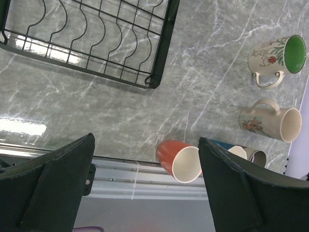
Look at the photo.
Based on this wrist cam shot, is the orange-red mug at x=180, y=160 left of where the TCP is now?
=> nope
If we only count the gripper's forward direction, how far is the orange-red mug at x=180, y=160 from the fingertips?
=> 134 mm
